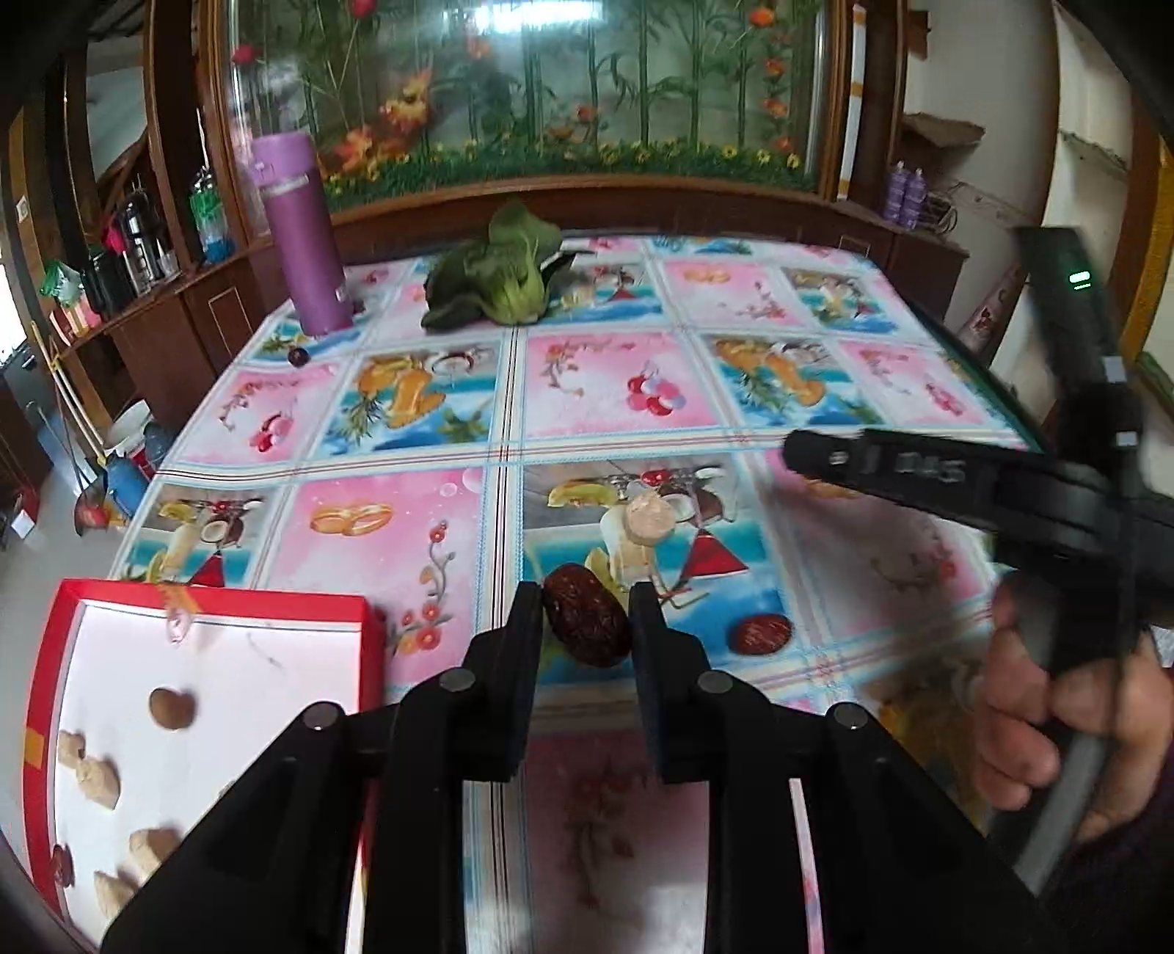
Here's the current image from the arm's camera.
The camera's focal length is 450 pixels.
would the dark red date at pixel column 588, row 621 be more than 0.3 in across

Yep.

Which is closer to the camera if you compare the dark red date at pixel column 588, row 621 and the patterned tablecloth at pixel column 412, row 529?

Pretty sure it's the dark red date.

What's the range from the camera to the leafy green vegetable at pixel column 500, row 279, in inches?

I'd estimate 12.9 in.

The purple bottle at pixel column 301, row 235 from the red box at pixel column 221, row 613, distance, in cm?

They're about 34.3 cm apart.

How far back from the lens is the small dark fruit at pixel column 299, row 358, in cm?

Somewhere near 34.3 cm.

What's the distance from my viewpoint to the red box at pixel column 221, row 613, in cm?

I'd estimate 16.6 cm.

